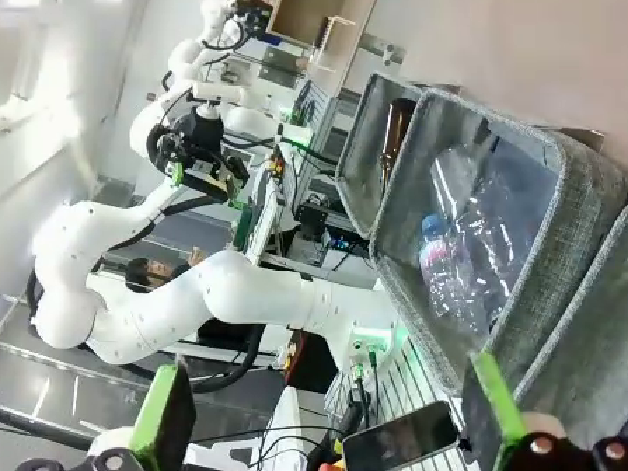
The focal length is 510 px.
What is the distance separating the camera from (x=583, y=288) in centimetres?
28.6

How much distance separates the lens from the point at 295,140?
7.228 ft

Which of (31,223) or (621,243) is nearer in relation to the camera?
(621,243)

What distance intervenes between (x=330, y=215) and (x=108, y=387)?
1.974 meters

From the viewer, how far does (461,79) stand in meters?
0.717

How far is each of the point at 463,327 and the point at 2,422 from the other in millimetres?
605

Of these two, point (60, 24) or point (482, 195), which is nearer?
point (482, 195)

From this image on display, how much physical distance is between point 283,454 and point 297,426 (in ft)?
0.243

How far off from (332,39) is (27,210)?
2.724m

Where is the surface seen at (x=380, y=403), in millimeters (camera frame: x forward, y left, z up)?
(944, -129, -324)

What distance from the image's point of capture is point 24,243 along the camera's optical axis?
11.891 ft

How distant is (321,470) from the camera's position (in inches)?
36.22

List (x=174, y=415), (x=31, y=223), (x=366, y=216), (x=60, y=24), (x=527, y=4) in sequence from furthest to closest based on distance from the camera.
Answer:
(x=31, y=223)
(x=60, y=24)
(x=366, y=216)
(x=527, y=4)
(x=174, y=415)

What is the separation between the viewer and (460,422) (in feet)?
2.313

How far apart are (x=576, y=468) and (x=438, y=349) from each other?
0.369 m

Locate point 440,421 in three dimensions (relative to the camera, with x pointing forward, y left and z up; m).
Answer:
(0.639, -0.170, -0.249)

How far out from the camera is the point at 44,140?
3500mm

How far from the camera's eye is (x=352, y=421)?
98.1cm

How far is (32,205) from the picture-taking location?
362.5 cm

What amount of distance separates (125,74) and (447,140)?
5296 mm

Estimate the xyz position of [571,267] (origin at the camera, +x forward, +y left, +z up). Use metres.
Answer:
(0.333, -0.184, -0.023)

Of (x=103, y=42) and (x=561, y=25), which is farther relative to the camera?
(x=103, y=42)

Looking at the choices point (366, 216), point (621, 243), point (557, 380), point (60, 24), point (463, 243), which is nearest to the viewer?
point (621, 243)
